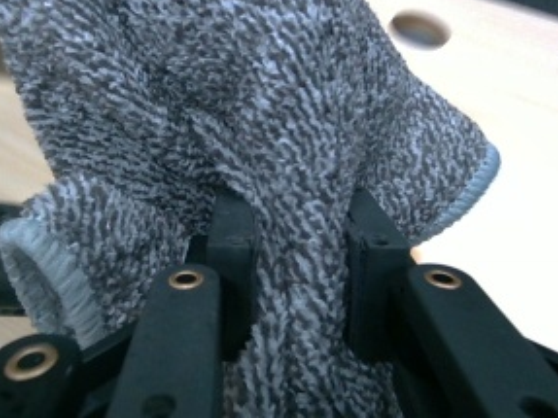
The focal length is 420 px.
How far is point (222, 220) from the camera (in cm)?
8.3
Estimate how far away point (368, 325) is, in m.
0.08
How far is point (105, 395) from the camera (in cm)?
6.1
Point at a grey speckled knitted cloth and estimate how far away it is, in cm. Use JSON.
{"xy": [210, 74], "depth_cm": 8.6}
